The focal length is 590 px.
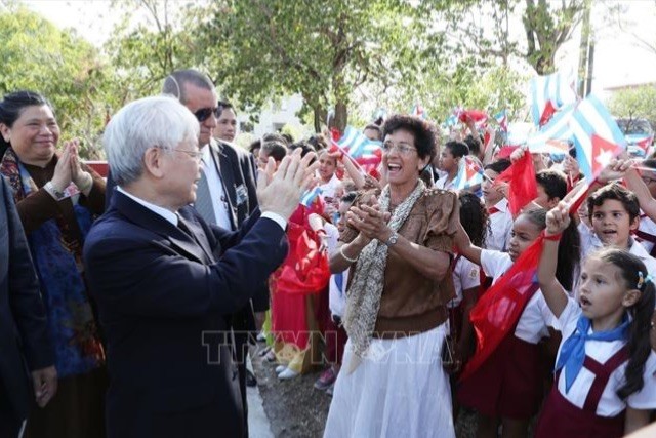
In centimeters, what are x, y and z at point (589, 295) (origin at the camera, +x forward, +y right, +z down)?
(247, 110, 32)

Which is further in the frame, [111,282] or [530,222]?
[530,222]

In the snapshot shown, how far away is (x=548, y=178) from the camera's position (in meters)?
3.99

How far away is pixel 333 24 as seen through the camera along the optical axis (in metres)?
12.5

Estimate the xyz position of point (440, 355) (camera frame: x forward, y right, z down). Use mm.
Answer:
(2875, 550, 667)

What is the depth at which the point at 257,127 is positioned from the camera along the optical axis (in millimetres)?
49062

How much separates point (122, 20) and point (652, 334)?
61.0 ft

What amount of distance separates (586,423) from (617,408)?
0.14 metres

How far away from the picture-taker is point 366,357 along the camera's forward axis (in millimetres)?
2869

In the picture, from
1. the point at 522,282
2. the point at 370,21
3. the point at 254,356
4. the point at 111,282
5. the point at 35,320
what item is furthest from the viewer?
the point at 370,21

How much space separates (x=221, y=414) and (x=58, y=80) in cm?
2019

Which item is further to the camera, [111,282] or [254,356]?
[254,356]

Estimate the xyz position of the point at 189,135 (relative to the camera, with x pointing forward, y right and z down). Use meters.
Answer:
(1.88, -0.45, -0.27)

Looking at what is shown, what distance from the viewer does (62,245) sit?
2.91 metres

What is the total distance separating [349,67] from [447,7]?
2994 mm

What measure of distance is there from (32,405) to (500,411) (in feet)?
7.45

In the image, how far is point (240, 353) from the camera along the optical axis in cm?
233

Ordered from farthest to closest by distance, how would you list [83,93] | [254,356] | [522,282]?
[83,93], [254,356], [522,282]

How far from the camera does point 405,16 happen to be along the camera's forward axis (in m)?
13.0

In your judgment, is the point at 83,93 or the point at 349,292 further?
the point at 83,93

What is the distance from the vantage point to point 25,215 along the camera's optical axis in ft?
8.87

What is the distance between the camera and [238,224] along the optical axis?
129 inches

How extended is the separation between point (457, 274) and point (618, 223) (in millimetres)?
938
